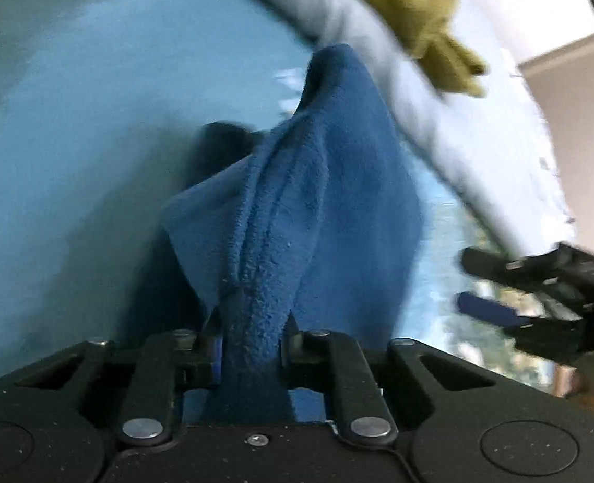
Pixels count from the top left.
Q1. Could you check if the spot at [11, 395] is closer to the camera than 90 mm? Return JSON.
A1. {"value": true}

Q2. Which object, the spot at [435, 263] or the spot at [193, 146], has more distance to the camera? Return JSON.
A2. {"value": "spot at [435, 263]"}

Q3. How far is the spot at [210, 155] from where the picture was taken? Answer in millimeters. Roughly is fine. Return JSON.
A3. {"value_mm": 300}

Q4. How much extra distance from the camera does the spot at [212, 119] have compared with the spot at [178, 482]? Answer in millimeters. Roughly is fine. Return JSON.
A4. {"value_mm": 261}

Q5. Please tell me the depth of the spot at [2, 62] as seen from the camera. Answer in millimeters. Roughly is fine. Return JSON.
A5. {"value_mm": 190}

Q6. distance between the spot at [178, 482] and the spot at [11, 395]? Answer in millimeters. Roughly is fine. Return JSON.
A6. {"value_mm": 40}

